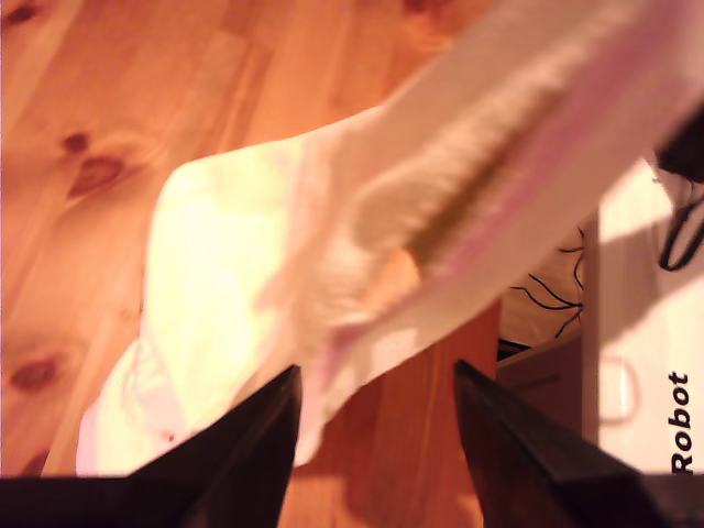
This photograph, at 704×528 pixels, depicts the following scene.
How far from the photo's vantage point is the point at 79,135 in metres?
0.333

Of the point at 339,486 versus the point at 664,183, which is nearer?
the point at 339,486

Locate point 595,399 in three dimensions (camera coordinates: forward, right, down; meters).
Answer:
(0.400, 0.185, 0.101)

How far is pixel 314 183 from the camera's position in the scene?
0.376 m

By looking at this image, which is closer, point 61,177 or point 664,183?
point 61,177

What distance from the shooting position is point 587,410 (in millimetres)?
403

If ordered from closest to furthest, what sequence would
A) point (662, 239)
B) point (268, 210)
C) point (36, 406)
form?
point (36, 406) < point (268, 210) < point (662, 239)

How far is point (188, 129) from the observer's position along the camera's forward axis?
0.359 metres

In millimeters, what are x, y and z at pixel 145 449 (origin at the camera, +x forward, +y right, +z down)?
(289, -126, 101)

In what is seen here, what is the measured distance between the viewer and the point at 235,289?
334 millimetres

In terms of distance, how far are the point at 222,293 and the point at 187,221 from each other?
55 mm

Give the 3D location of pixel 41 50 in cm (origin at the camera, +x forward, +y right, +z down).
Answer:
(34.3, -22.2, -15.5)

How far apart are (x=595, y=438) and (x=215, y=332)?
0.298m

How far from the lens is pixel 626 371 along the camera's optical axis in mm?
409

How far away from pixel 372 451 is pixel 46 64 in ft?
1.127

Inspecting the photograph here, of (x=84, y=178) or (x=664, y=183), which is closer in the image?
(x=84, y=178)

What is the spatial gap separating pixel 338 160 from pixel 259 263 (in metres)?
0.106

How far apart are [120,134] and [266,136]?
9.9cm

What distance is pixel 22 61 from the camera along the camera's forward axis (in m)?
0.337

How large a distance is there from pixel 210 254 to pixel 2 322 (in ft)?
0.400

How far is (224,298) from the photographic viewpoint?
1.082ft

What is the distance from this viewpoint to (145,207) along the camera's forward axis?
33.3cm

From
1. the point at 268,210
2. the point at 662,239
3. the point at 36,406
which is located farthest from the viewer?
the point at 662,239
